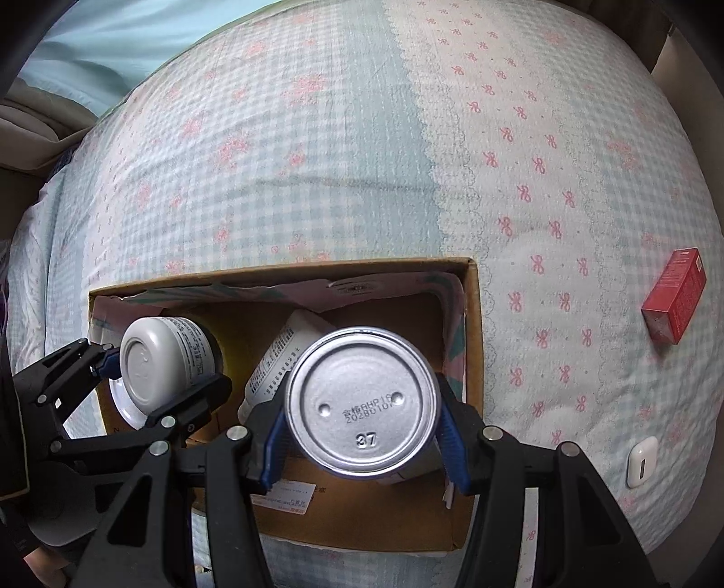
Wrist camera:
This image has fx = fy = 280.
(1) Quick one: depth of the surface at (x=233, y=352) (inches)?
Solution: approximately 8.3 in
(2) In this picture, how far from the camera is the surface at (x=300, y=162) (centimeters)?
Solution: approximately 22.2 cm
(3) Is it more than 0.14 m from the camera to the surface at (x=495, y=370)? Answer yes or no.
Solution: yes
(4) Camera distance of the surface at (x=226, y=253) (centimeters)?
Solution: approximately 23.8 cm
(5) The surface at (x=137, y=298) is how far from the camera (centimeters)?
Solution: approximately 16.6 cm
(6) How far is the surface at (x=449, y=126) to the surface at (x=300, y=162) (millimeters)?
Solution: approximately 138 mm
